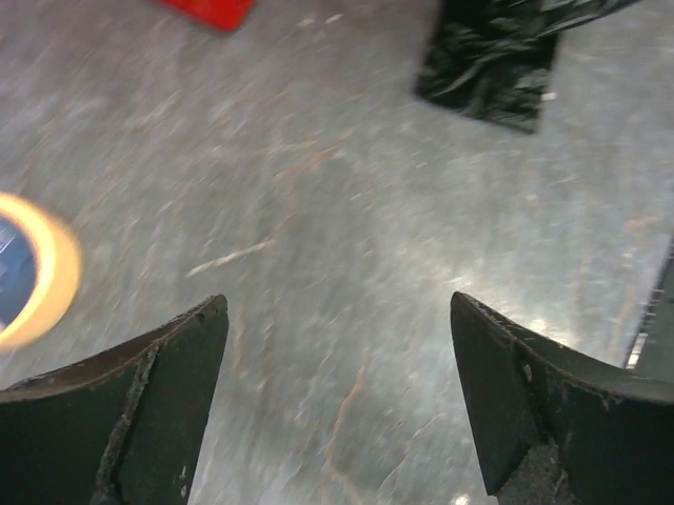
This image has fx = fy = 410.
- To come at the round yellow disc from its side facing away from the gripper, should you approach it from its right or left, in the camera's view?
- Left.
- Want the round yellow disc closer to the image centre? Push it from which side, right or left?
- Left.
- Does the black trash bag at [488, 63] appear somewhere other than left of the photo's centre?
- Yes.
